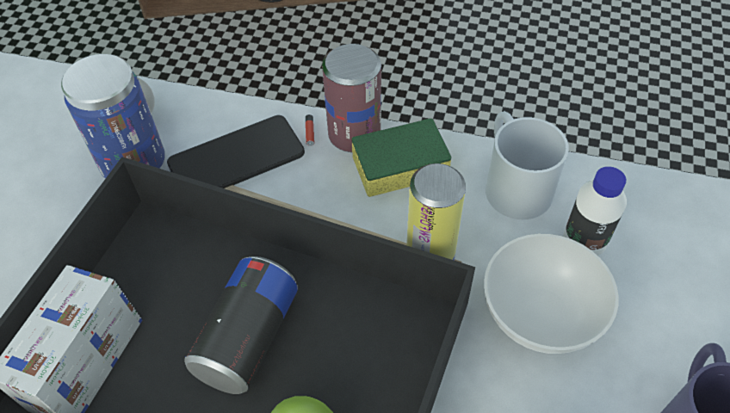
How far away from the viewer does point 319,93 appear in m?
1.836

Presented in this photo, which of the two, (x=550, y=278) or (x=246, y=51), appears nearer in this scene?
(x=550, y=278)

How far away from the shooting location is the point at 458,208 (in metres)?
0.682

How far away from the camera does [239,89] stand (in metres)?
1.849

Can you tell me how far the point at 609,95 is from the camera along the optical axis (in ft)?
5.949

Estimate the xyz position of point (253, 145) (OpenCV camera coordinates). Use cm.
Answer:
(-13.7, -7.4, 87.9)

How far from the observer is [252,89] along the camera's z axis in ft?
6.062

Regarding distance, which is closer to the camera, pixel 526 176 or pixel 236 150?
pixel 526 176

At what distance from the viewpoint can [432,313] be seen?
29.40 inches

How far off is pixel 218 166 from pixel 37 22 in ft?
4.768

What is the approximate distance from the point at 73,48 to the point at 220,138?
1.277 m

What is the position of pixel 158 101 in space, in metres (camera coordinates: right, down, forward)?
(-0.269, -0.138, 0.938)

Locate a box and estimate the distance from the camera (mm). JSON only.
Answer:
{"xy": [68, 344], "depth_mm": 642}

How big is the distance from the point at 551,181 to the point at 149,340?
45.3 cm

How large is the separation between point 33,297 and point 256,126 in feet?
1.091

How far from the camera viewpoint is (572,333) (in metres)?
0.726

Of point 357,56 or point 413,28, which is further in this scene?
point 413,28

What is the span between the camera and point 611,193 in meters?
0.708

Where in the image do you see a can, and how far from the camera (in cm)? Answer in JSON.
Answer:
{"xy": [436, 209], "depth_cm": 66.9}
